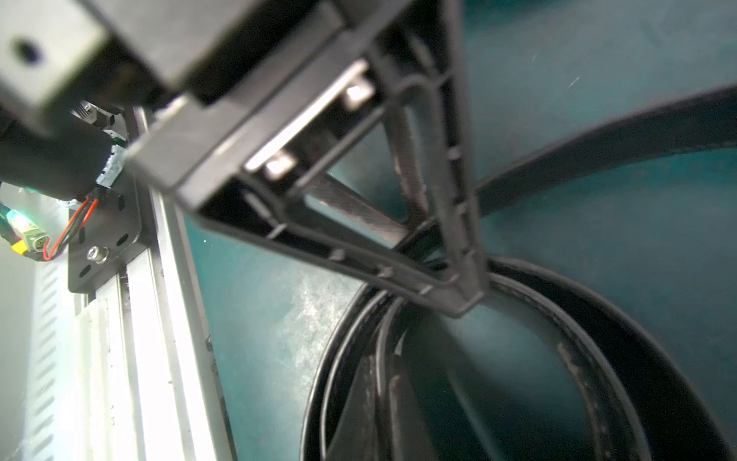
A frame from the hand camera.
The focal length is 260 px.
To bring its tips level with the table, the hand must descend 0.028 m.
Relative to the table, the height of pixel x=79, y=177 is 0.035 m.
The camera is 0.131 m above the table.
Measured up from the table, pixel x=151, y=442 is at 0.000 m.
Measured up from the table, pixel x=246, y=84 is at 0.108 m.
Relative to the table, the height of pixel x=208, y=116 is 0.107 m.
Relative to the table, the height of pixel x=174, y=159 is 0.106 m.
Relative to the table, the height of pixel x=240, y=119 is 0.106 m.
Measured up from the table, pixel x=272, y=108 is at 0.105 m.
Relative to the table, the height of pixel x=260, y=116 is 0.105 m.
